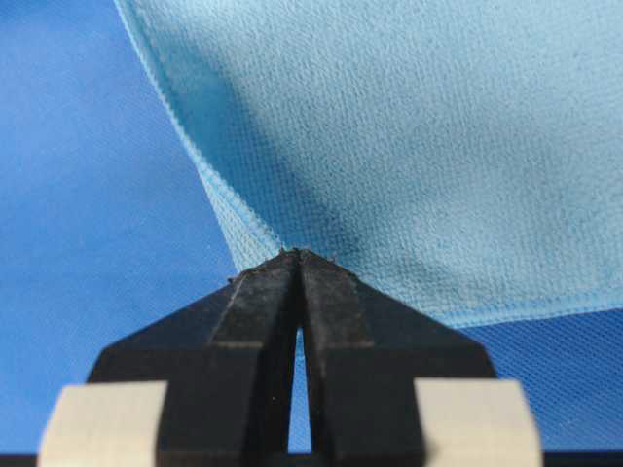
Q1. In this picture, how far from the camera is pixel <394, 191>?
A: 0.852 m
B: 0.086 m
C: 0.398 m
D: 0.185 m
A1. D

Q2. How far back from the lens is pixel <16, 121>?
A: 0.127 m
B: 0.229 m
C: 0.412 m
A2. B

Q3. How much more depth does pixel <58, 191> have than pixel <199, 38>?
A: 0.034 m
B: 0.062 m
A3. A

